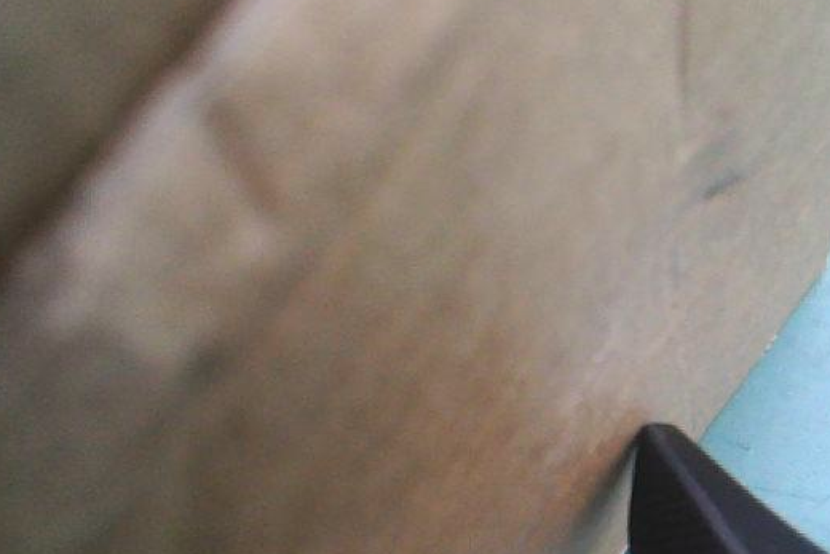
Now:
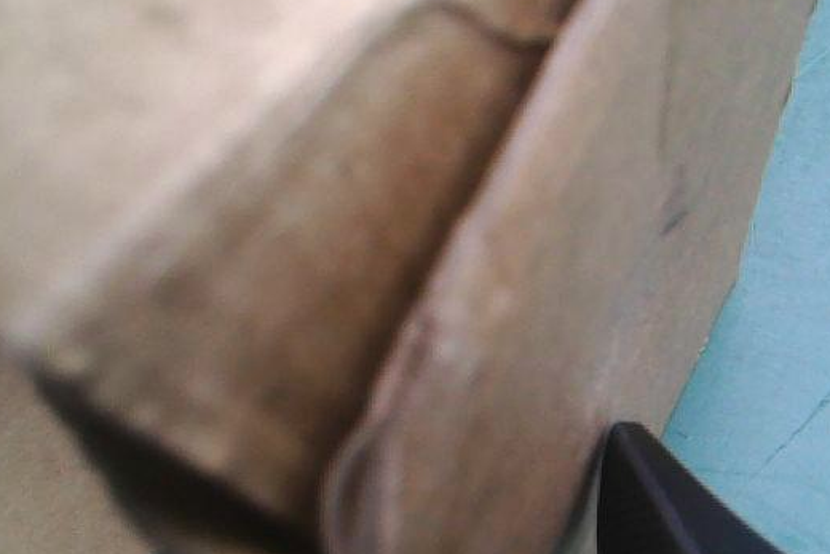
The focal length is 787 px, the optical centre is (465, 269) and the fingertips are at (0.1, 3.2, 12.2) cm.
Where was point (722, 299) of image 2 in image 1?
[799, 295]
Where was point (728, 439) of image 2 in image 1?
[795, 457]
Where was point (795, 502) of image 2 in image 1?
out of view
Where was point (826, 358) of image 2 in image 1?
out of view
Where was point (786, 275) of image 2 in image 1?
out of view
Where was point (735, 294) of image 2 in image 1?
[817, 291]
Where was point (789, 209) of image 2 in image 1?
out of view
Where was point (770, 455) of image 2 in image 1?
out of view
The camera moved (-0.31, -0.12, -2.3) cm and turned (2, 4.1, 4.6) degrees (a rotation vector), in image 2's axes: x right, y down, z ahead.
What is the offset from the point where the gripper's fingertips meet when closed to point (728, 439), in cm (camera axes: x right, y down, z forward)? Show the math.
Same point in image 1: (795, 457)
Lens distortion: small
Without the rotation = (795, 457) rotated by (-2, -4.1, -4.6) degrees = (748, 456)
Shift in x = 748 − 728 = 20 px
Pixels from centre = 748 − 465 = 283 px
Depth = (focal length × move right − pixels from centre × move ahead) / shift = (787 × (-0.31) − 283 × (-2.3)) / 20 = (-243.97 − (-650.9)) / 20 = 406.93 / 20 = 20.3 cm
Right of the camera = (x − centre x) × depth / focal length = (728 − 465) × 20.3 / 787 = 6.8 cm
Down from the camera = (y − centre y) × depth / focal length = (439 − 269) × 20.3 / 787 = 4.4 cm
Offset = (right, down, depth) − fingertips = (6.8, 4.4, 20.3) − (0.1, 3.2, 12.2) = (6.7, 1.2, 8.1) cm
Between the fingers? no
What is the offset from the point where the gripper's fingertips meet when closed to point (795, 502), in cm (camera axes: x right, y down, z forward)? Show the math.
Same point in image 1: out of view, so can't triangulate
Estimated depth ≈ 20.1 cm
Right of the camera = (x − centre x) × depth / focal length = (795 − 465) × 20.1 / 787 = 8.4 cm
Down from the camera = (y − centre y) × depth / focal length = (502 − 269) × 20.1 / 787 = 6.0 cm
Offset = (right, down, depth) − fingertips = (8.4, 6.0, 20.1) − (0.1, 3.2, 12.2) = (8.3, 2.8, 7.9) cm
Between the fingers? no
